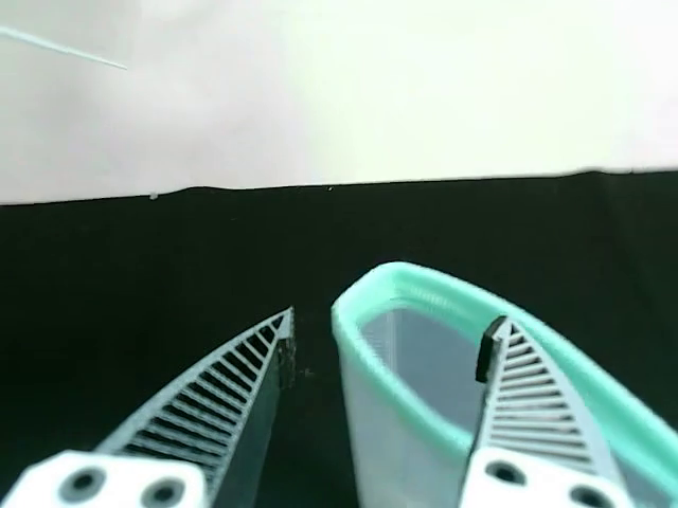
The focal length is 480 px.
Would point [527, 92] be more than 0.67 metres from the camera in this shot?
No.
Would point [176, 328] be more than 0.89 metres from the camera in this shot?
No.
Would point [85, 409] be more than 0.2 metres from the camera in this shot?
Yes.
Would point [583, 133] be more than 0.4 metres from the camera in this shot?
Yes.
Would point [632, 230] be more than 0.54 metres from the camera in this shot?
No.
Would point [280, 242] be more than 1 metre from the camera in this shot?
No.
